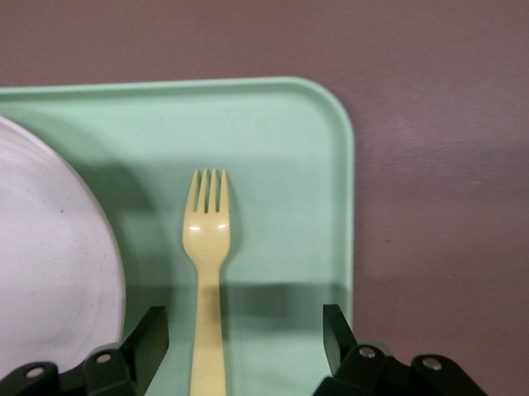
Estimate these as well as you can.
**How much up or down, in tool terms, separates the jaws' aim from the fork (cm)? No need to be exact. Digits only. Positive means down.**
-5

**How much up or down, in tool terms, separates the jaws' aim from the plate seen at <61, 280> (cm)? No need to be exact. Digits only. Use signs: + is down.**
-1

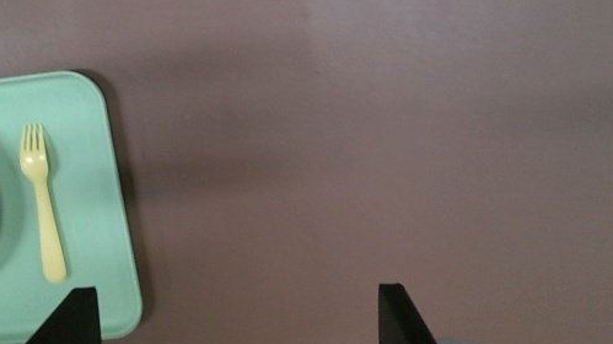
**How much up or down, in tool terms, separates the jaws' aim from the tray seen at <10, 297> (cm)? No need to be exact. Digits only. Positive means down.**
16

